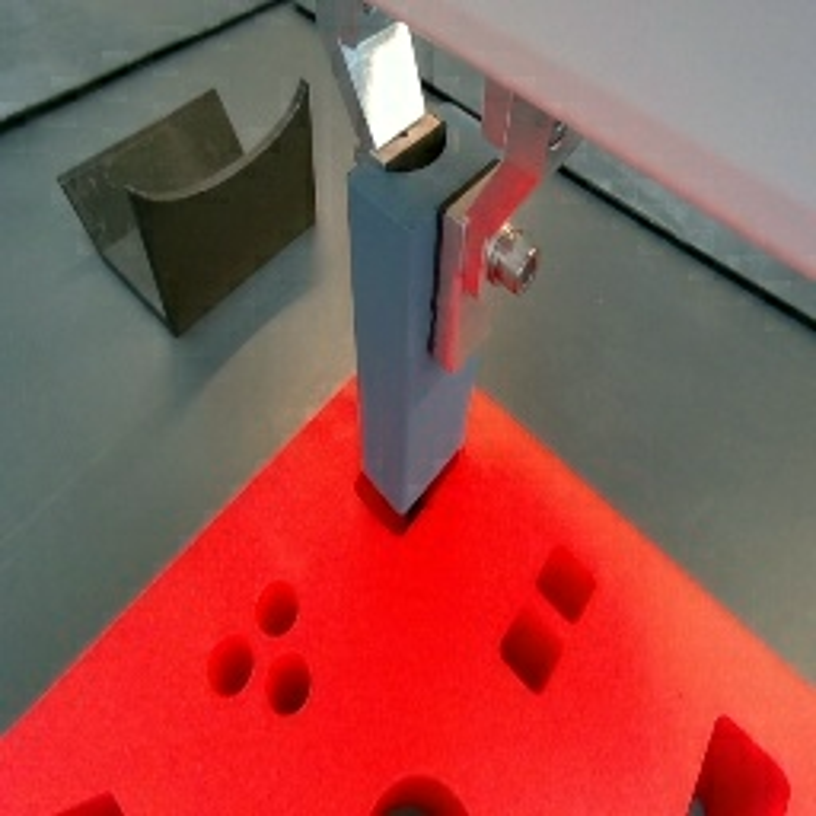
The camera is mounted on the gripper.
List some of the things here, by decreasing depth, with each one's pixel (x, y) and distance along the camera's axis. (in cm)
1. dark gray plastic bracket: [183, 215]; 26.4 cm
2. red board with holes: [514, 648]; 19.2 cm

